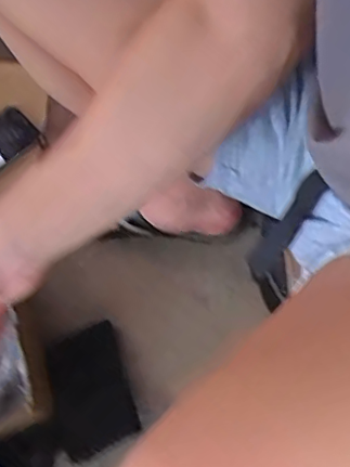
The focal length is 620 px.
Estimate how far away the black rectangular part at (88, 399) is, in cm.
69.0
